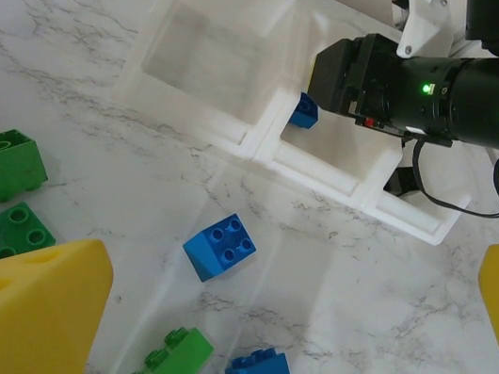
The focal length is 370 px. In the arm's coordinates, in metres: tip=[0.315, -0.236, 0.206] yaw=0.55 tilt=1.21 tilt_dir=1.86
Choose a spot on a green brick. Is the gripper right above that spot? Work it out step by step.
Green brick: pixel (186, 350)
Where the gripper would land: (116, 340)
Offset right in the image: about 0.035 m
Offset up in the image: about -0.005 m
Image right, in the arm's axes = (cos(yaw), sin(yaw)) = (cos(0.55), sin(0.55)) = (0.853, 0.523)
Image up, in the arm's axes = (-sin(yaw), cos(yaw)) = (-0.523, 0.853)
Move = offset right * image right + offset up * image up = 0.035 * (0.853, 0.523) + (-0.005) * (-0.523, 0.853) = (0.032, 0.014) m
New position = tip + move = (0.315, -0.236) + (0.032, 0.014) = (0.347, -0.222) m
Length of the move = sqrt(0.032^2 + 0.014^2) = 0.035 m
Lined up (within 0.02 m)? 0.035 >= 0.02, so no
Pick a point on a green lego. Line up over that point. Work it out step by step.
Green lego: pixel (17, 166)
Where the gripper would land: (116, 340)
Offset right in the image: about -0.086 m
Offset up in the image: about 0.083 m
Image right, in the arm's axes = (cos(yaw), sin(yaw)) = (cos(0.55), sin(0.55)) = (0.853, 0.523)
Image up, in the arm's axes = (-sin(yaw), cos(yaw)) = (-0.523, 0.853)
Move = offset right * image right + offset up * image up = -0.086 * (0.853, 0.523) + 0.083 * (-0.523, 0.853) = (-0.117, 0.026) m
New position = tip + move = (0.315, -0.236) + (-0.117, 0.026) = (0.198, -0.210) m
Length of the move = sqrt((-0.117)^2 + 0.026^2) = 0.120 m
Lined up before the move (within 0.02 m)? 0.120 >= 0.02, so no
